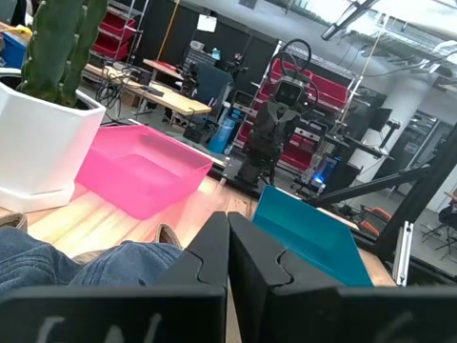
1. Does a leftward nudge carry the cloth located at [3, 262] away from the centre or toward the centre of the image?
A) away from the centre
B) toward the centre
A
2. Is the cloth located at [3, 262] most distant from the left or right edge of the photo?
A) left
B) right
B
